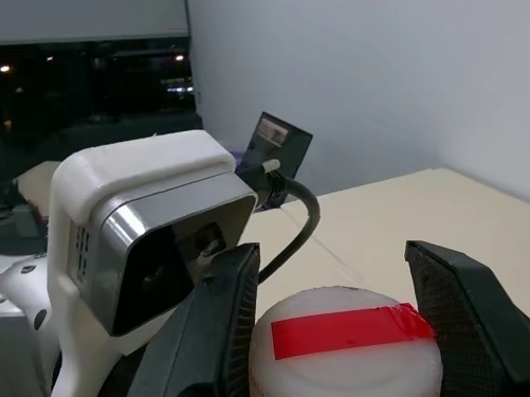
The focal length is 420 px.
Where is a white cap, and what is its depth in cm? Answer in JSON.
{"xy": [343, 374], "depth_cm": 7.6}
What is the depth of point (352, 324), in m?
0.08
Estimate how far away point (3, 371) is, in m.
0.18
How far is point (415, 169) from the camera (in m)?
0.91
